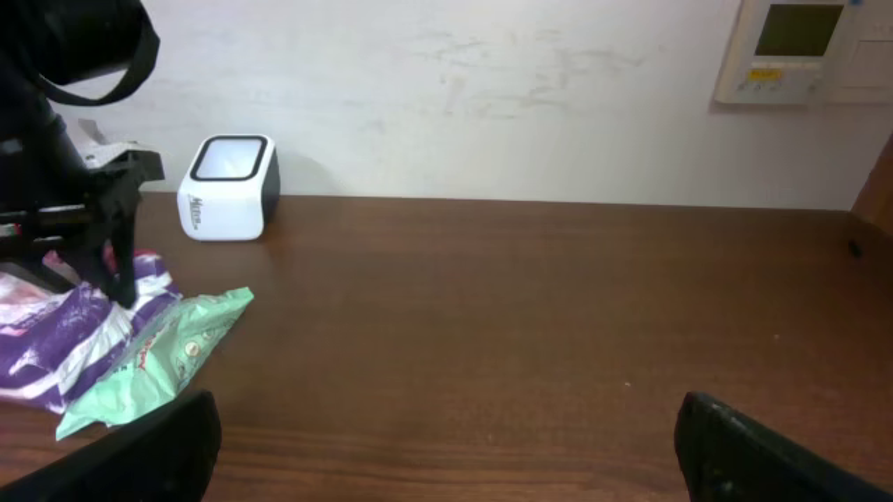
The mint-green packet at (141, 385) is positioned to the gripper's left.
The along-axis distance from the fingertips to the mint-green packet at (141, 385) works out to 5.8in.
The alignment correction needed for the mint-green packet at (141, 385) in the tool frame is 7.5in to the left and 4.8in down.
